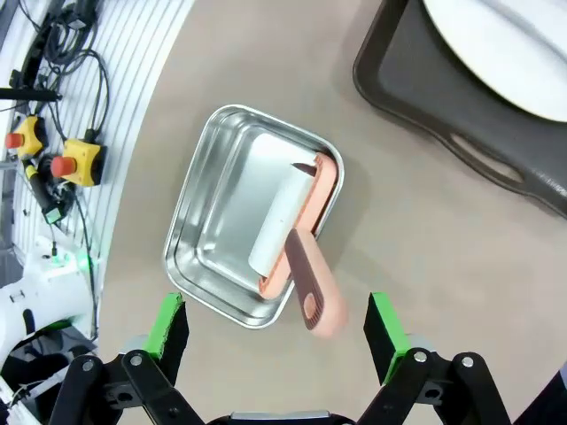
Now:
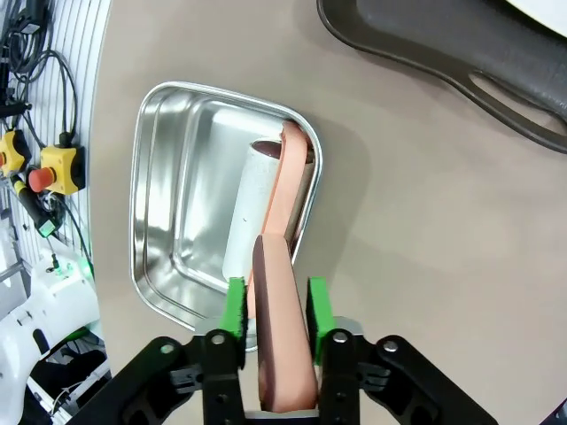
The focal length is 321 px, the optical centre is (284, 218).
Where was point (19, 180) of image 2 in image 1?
[30, 165]
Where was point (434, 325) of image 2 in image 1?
[407, 327]
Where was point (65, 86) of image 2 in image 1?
[100, 86]
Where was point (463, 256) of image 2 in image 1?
[434, 270]
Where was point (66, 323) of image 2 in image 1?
[54, 309]
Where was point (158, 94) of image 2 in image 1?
[225, 111]
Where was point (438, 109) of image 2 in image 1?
[426, 156]
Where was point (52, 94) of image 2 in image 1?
[84, 91]
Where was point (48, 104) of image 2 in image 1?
[77, 99]
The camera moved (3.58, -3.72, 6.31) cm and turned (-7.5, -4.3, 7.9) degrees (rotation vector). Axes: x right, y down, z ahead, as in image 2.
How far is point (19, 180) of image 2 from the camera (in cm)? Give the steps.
Same point in image 1: (30, 165)
Lens distortion: too large to triangulate
Depth ≈ 55.0 cm
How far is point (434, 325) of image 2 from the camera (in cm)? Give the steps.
Same point in image 1: (407, 327)
Lens distortion: too large to triangulate
Depth ≈ 24.0 cm
